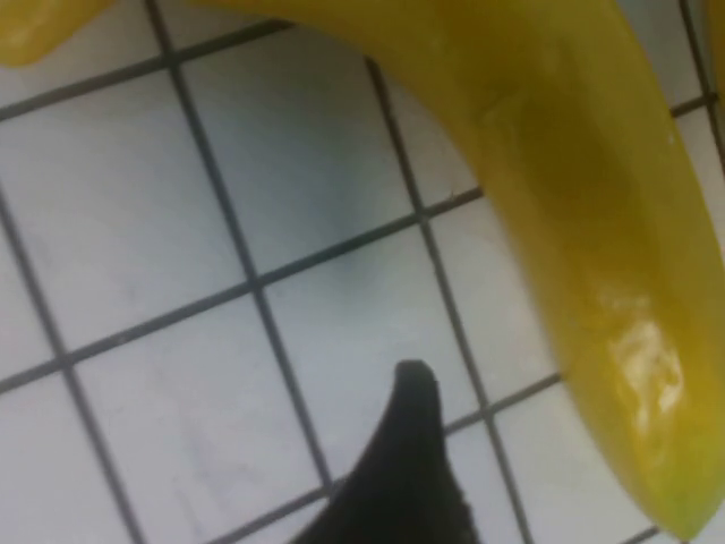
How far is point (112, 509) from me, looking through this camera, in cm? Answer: 15.2 cm.
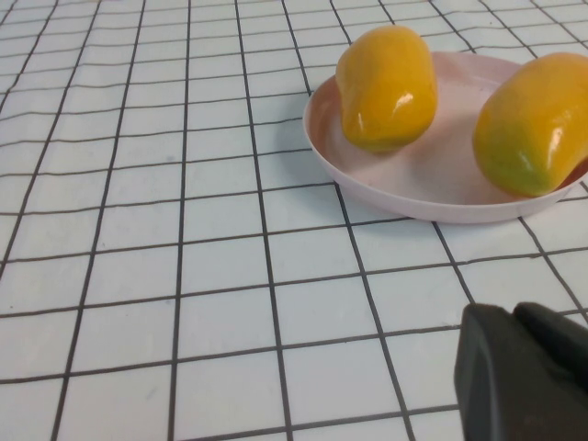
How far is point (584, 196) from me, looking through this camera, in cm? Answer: 32.6 cm.
